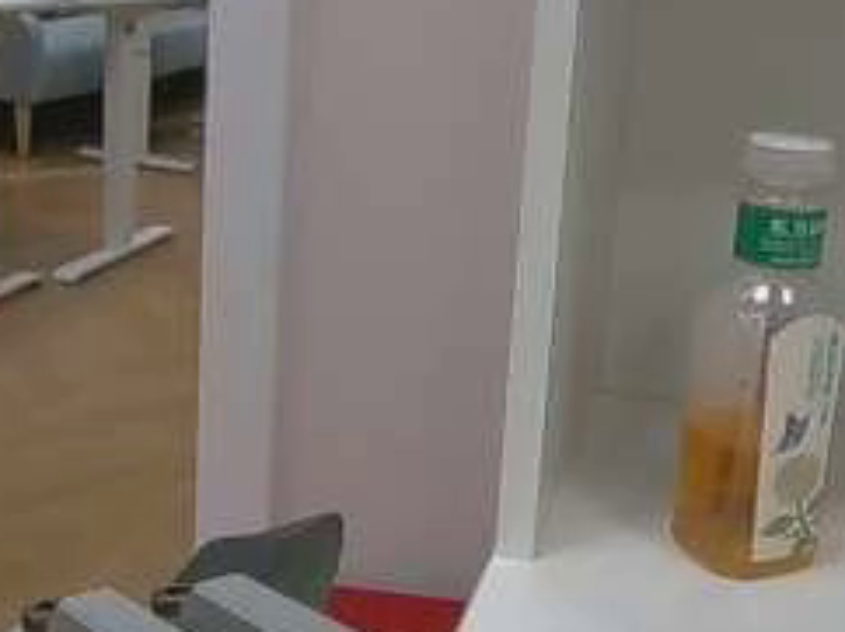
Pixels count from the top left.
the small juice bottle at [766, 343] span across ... 6.8 cm.
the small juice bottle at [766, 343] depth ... 61.2 cm.
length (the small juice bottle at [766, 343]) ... 20.6 cm.
